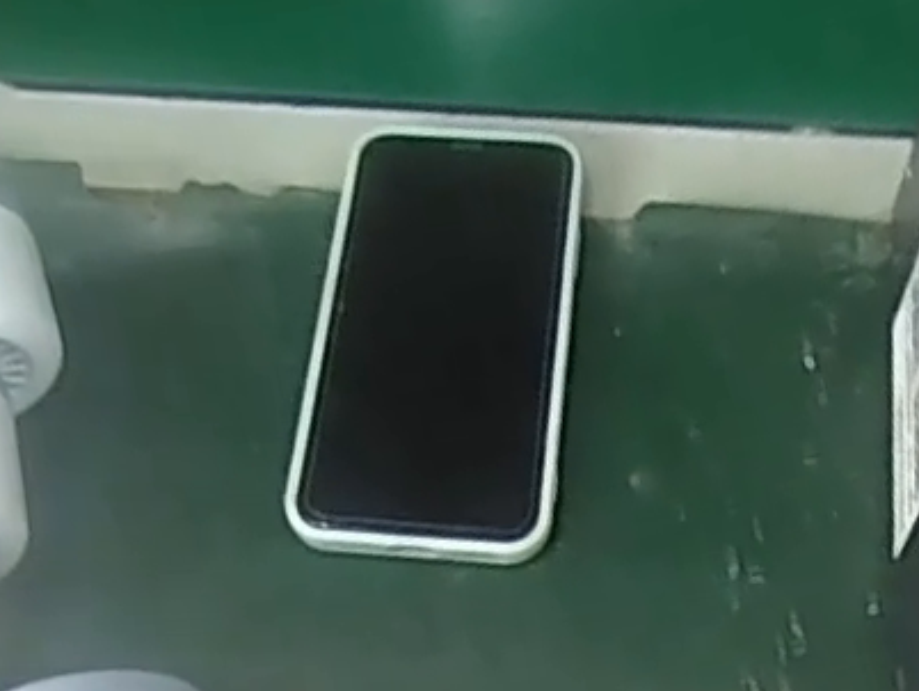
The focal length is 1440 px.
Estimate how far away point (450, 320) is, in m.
0.41
